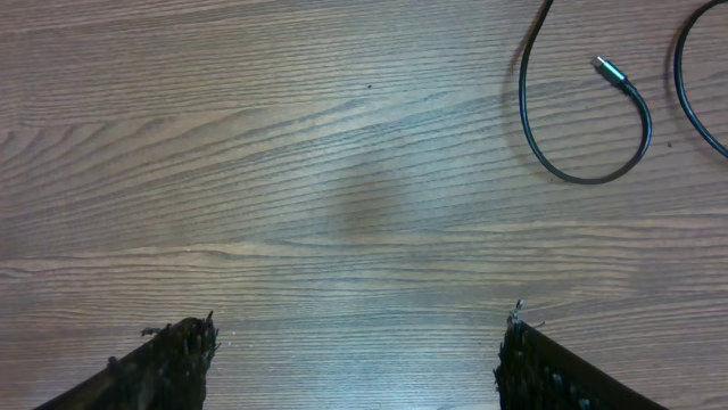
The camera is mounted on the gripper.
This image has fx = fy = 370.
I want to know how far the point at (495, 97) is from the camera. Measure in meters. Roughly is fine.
0.32m.
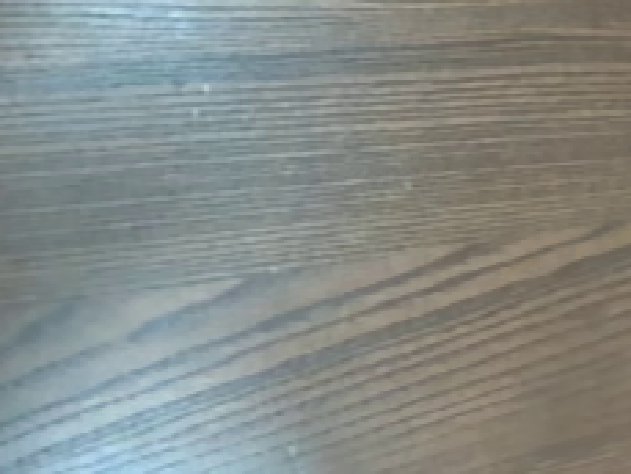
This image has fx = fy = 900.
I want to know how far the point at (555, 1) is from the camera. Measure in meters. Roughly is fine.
0.39m.
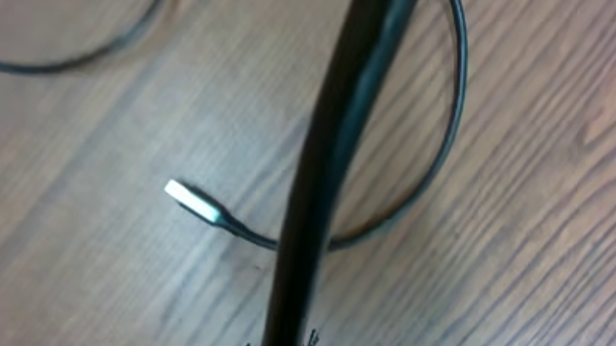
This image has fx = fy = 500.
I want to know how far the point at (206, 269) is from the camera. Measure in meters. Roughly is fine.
0.26m.
